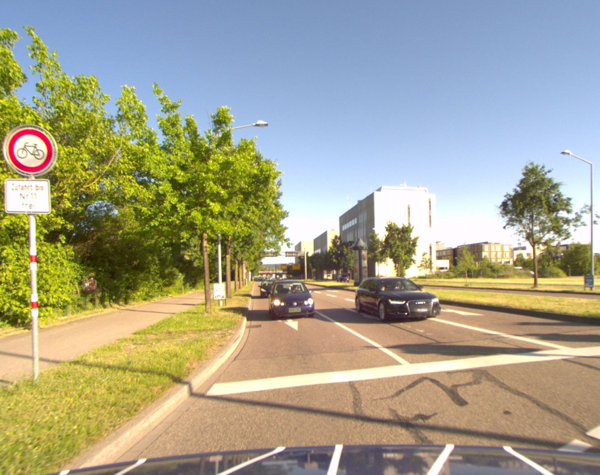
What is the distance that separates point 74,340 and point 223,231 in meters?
5.47

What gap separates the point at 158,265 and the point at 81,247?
7.11m

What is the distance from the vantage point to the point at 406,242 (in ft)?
183

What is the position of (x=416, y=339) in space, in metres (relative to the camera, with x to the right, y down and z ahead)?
(2.95, 2.56, 7.67)

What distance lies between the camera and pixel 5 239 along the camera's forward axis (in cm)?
1044

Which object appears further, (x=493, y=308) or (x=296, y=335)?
(x=493, y=308)

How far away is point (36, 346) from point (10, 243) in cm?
369

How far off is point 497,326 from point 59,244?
621 inches

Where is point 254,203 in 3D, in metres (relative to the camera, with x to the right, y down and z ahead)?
(-1.62, -1.23, 13.20)

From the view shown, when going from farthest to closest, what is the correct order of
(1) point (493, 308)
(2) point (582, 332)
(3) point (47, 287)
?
(1) point (493, 308), (3) point (47, 287), (2) point (582, 332)

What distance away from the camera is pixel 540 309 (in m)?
10.5

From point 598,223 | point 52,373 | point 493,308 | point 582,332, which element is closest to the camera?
point 52,373

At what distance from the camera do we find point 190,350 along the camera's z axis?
23.5 ft

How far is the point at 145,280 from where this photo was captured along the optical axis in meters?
20.1

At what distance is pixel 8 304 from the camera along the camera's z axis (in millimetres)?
10150

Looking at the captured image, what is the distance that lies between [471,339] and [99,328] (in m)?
11.4

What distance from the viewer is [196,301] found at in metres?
23.0

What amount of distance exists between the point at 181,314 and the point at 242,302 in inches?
245

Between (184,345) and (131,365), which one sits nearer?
(131,365)

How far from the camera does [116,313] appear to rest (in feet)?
51.8

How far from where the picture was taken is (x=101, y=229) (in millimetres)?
15903

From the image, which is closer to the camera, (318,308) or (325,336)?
(325,336)

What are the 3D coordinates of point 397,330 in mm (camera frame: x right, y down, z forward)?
(2918, 2730, 9105)
